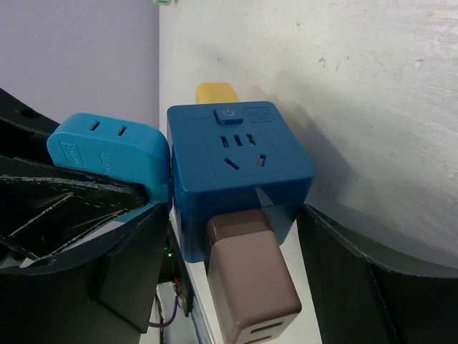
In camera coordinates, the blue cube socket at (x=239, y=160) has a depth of 12 centimeters.
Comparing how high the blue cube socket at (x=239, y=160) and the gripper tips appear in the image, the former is higher.
